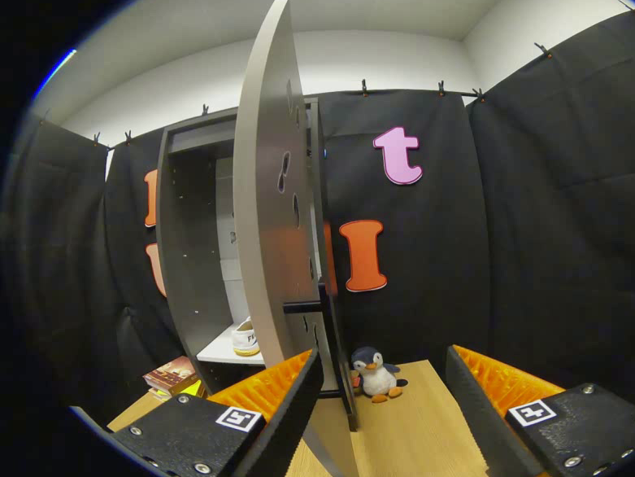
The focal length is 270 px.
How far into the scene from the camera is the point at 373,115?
3.288ft

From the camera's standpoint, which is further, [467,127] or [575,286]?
[467,127]

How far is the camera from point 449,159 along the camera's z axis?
3.165 ft

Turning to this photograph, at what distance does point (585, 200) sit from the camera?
0.477 metres

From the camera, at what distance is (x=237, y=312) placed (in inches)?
31.89

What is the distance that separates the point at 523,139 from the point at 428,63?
2.753 feet

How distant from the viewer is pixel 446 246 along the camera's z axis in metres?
0.962

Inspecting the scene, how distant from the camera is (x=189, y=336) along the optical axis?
53.7cm

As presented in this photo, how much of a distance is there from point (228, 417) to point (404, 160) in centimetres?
107.9

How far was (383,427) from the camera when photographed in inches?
20.53

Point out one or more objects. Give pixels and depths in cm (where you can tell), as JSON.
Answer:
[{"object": "white shelf", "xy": [214, 352], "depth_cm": 55.8}, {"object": "dark handle", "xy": [305, 306]}, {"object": "yellowish sole", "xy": [246, 352], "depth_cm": 53.4}, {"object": "dark shoe cabinet", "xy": [185, 263], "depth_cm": 59.8}, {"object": "small penguin plush toy", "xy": [374, 378], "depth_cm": 67.2}]

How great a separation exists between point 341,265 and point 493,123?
945 mm

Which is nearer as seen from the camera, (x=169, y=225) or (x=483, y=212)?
(x=169, y=225)

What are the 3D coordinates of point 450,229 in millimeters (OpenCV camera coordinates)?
(523, -41, 959)

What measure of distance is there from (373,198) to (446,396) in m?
0.845

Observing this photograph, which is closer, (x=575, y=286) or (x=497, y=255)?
(x=575, y=286)

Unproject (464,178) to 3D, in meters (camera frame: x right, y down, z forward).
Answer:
(0.592, -0.291, 0.950)

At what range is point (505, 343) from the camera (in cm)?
83.9
